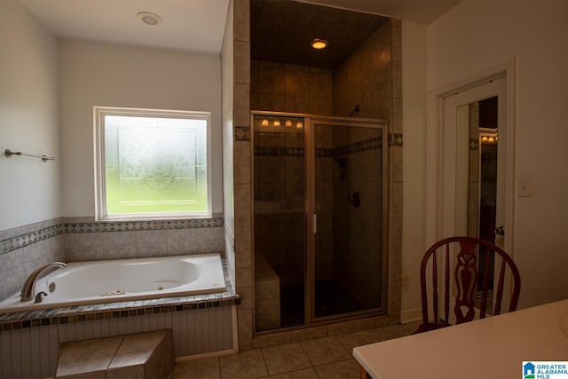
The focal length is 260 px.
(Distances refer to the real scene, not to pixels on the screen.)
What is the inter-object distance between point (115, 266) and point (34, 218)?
0.74m

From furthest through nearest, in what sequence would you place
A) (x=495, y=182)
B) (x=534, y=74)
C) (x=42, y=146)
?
(x=42, y=146)
(x=495, y=182)
(x=534, y=74)

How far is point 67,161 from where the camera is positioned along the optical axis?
2.48 meters

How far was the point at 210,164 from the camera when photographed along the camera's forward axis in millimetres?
2816

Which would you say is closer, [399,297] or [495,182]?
[495,182]

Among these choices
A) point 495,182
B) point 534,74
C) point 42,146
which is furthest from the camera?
point 42,146

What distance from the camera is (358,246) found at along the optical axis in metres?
2.55

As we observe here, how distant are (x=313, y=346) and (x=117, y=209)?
2251mm

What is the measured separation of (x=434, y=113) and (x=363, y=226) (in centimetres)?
116

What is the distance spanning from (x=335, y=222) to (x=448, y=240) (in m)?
1.05

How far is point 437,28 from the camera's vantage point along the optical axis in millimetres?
2219

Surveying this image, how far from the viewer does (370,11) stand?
215 cm

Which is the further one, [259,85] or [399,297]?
[259,85]

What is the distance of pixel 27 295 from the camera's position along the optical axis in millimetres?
1764

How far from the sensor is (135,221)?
2623mm

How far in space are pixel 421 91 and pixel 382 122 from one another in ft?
1.44

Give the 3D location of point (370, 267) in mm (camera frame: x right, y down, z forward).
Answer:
(806, 727, 2459)

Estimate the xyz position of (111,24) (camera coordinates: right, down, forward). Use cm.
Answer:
(-146, -139, 223)

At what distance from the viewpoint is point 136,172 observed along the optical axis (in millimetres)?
2701

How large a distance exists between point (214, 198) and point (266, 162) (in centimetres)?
96

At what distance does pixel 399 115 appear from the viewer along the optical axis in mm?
2262

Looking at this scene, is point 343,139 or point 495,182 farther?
point 343,139

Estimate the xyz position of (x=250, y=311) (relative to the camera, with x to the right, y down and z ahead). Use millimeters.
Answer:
(-245, 896, 1946)
